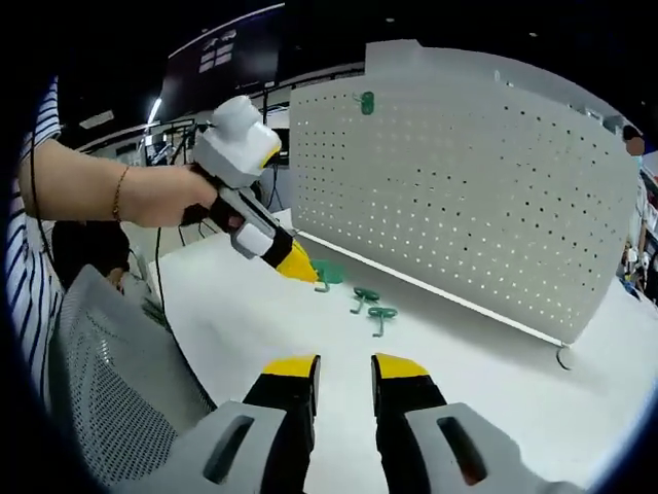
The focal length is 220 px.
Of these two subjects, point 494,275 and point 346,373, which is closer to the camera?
point 346,373

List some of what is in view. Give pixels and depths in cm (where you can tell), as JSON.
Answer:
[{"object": "loose hooks", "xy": [381, 312], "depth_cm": 31.2}, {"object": "white tabletop", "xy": [257, 319], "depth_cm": 30.0}, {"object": "thin bracelet", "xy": [117, 191]}, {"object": "pegboard", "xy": [473, 196], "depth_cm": 27.5}, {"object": "hook", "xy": [329, 274]}]

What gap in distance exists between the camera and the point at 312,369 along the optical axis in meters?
0.09

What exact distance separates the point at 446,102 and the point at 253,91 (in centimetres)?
56.4

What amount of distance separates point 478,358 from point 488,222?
0.661ft

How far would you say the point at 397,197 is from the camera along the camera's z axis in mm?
359

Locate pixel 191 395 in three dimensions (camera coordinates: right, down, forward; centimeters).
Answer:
(-18.1, 17.3, 17.2)

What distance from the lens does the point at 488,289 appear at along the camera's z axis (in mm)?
304

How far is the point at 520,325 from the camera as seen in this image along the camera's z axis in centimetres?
27.8

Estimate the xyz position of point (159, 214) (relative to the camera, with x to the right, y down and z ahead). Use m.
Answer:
(-0.177, -0.037, 0.154)

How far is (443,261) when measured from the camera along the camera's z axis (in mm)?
346

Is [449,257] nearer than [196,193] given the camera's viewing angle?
No

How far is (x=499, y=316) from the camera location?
30.7 cm

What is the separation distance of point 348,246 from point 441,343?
11.08 inches

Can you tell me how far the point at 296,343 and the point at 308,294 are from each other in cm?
10.3

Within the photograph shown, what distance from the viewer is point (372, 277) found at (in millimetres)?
412

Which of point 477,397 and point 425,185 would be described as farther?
point 425,185

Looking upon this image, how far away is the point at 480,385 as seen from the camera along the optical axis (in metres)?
0.20
